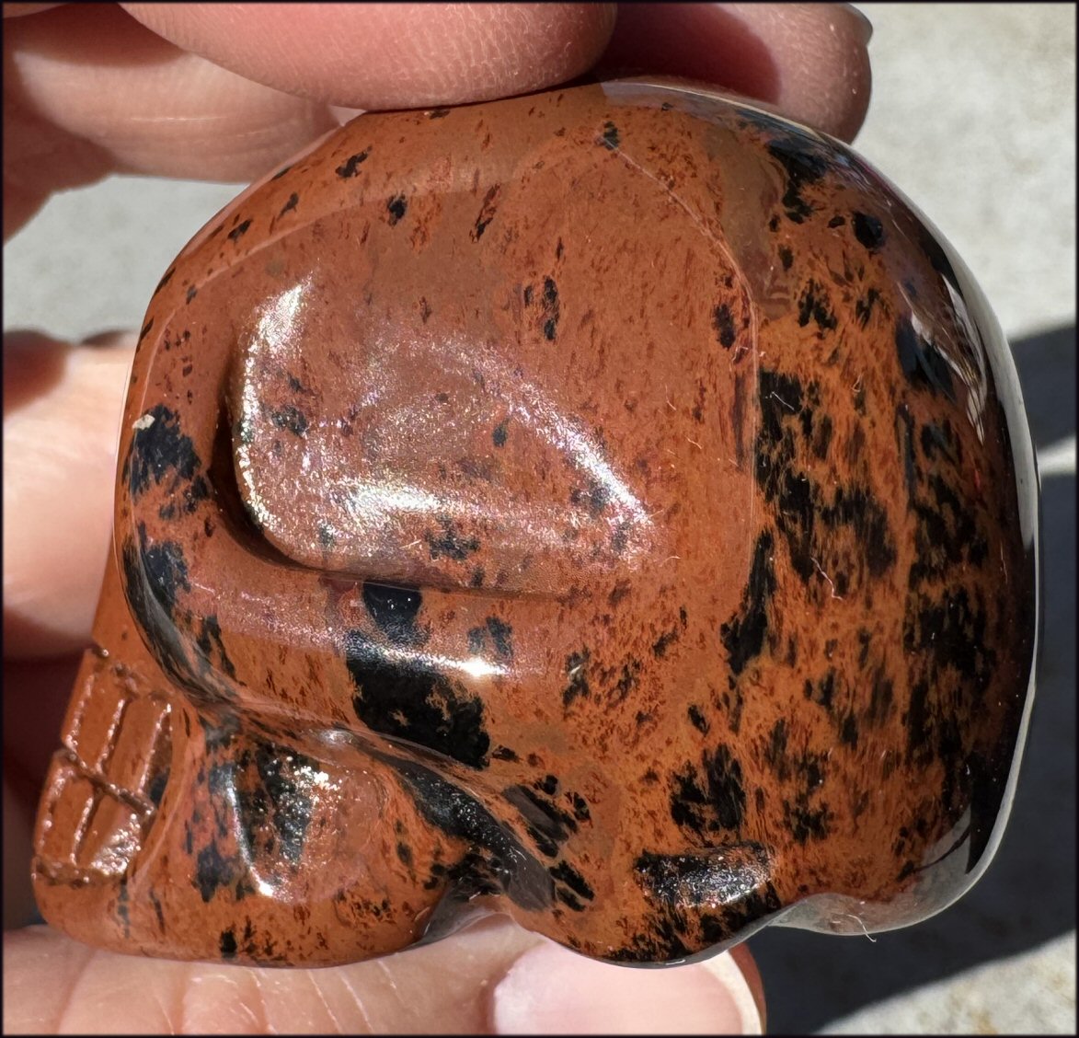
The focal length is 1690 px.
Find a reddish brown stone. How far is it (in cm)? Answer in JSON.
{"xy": [556, 550], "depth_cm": 8.0}
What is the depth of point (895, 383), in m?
0.075
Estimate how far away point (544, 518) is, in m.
0.080
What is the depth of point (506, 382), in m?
0.081
